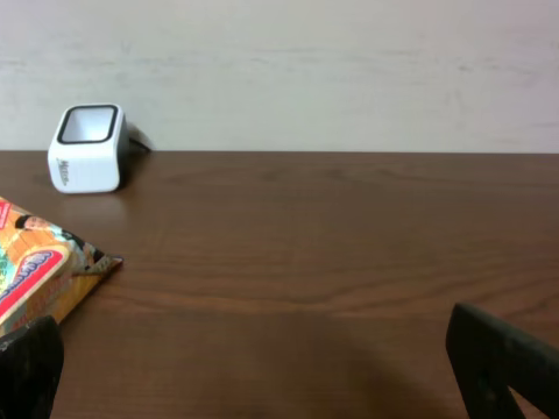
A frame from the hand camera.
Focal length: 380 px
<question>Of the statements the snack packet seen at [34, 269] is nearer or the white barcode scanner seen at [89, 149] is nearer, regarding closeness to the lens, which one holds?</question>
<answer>The snack packet is nearer.</answer>
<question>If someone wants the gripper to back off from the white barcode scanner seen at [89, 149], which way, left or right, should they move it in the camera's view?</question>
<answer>Right.</answer>
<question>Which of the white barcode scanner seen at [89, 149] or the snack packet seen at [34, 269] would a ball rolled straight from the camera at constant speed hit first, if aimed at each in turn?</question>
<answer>The snack packet.</answer>
